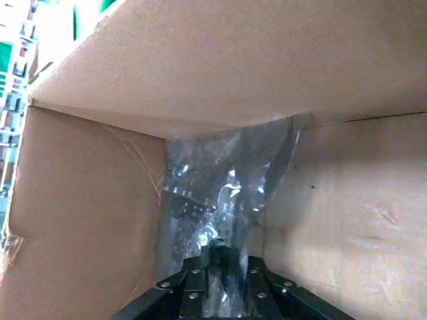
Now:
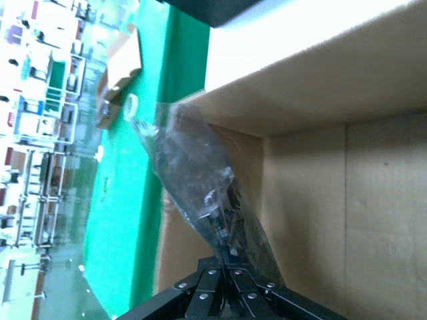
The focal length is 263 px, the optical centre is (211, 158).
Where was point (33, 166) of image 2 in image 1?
out of view
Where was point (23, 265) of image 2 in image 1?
out of view
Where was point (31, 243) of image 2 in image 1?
out of view
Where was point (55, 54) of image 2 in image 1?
[1, 33]
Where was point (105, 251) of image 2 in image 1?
hidden
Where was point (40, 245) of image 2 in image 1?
out of view
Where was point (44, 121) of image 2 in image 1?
out of view
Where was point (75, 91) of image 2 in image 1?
[24, 76]
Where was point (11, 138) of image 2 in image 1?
out of view
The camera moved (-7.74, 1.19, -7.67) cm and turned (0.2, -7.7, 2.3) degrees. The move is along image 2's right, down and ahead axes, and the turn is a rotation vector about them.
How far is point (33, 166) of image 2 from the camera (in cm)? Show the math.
Match in image 1: out of view, so can't triangulate
Depth ≈ 568.0 cm
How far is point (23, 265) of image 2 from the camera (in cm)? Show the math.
Match in image 1: out of view, so can't triangulate
Depth ≈ 549.9 cm
